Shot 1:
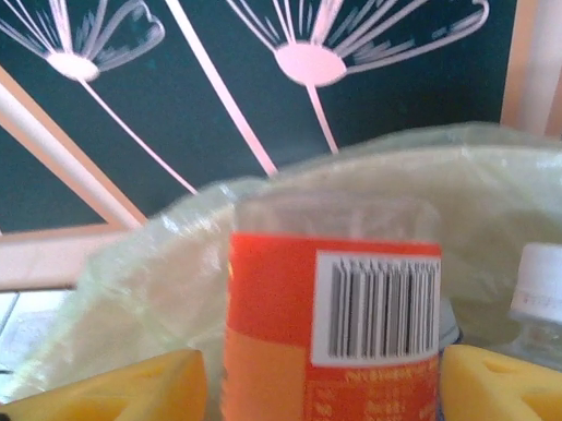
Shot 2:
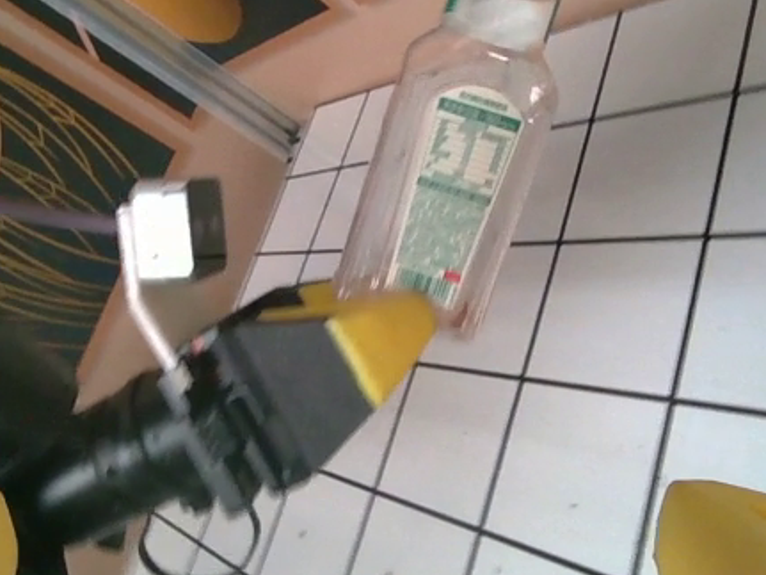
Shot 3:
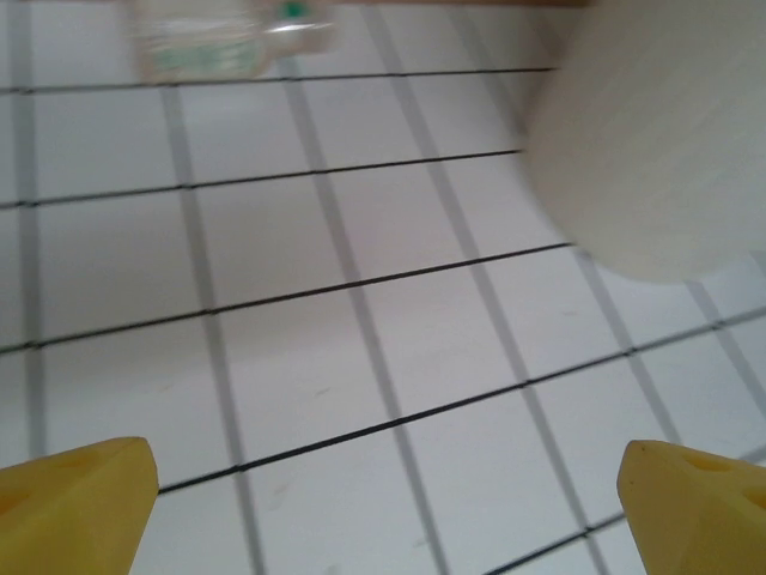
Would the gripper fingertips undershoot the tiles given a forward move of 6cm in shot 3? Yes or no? Yes.
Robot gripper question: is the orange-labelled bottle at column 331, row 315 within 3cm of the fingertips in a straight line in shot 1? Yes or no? Yes.
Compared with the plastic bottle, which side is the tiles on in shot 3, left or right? Right.
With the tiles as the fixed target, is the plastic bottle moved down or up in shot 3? Down.
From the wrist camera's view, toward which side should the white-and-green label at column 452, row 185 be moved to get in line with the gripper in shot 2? Left.
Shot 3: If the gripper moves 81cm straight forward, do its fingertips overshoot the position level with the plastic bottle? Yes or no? Yes.
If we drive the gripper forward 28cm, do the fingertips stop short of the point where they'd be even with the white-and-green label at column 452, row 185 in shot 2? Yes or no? No.
